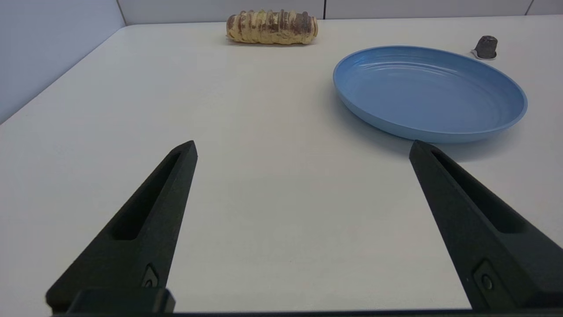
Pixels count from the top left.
the white table at (272, 197) range from camera:
23.1 centimeters
3D distance between the spot at (535, 35) and the spot at (362, 256):
56.4 centimeters
